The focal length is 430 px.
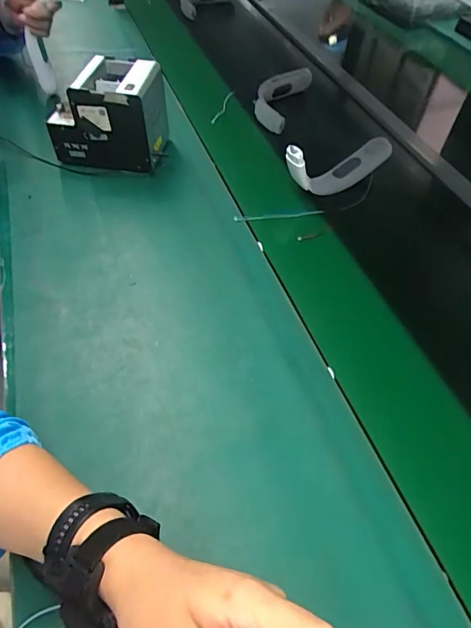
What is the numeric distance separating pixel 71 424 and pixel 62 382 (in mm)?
63

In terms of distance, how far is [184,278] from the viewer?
0.648 m

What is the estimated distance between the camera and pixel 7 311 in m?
0.599

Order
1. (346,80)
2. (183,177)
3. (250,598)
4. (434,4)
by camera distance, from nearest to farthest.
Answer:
(250,598) → (183,177) → (346,80) → (434,4)

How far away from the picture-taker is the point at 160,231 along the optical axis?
72.9cm

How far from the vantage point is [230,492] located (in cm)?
47.1

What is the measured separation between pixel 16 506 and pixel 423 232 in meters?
1.166

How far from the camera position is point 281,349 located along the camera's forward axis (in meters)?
0.574

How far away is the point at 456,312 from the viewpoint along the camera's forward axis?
126.1 centimetres

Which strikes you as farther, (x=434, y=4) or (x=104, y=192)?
(x=434, y=4)

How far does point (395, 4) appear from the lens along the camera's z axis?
1379 millimetres

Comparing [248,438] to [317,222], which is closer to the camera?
[248,438]

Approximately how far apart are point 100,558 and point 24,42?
1.031 metres

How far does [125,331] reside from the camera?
1.917 feet

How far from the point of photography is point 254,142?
3.189 ft

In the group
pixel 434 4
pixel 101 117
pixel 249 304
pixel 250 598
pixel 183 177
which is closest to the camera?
pixel 250 598

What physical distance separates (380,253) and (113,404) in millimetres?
1019

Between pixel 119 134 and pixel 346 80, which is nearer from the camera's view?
pixel 119 134

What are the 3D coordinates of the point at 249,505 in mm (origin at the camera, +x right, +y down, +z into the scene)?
(15, 207, 464)

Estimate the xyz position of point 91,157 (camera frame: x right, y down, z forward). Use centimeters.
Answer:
(-26.7, -28.9, 79.3)

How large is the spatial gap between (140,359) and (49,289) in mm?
201

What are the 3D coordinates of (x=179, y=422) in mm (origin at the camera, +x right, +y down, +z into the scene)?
(-67, 128, 508)

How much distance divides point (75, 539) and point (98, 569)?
1.21 inches
